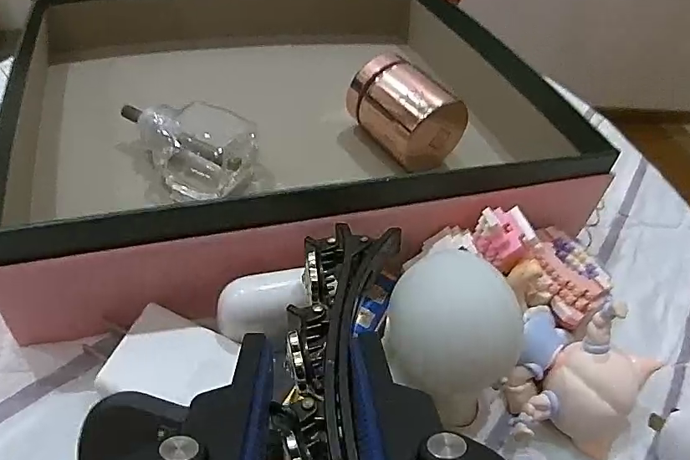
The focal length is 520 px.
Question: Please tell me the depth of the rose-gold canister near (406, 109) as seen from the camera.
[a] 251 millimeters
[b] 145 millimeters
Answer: a

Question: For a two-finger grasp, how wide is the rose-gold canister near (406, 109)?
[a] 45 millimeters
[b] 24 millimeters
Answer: a

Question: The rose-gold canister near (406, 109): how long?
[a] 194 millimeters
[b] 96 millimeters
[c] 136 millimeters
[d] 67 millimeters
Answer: d

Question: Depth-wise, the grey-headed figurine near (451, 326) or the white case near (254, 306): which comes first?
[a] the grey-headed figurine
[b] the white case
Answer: a

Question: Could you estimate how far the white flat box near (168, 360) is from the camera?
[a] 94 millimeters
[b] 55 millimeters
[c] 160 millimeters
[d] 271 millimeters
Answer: c

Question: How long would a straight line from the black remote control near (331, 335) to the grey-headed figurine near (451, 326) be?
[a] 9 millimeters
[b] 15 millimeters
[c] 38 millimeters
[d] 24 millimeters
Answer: c

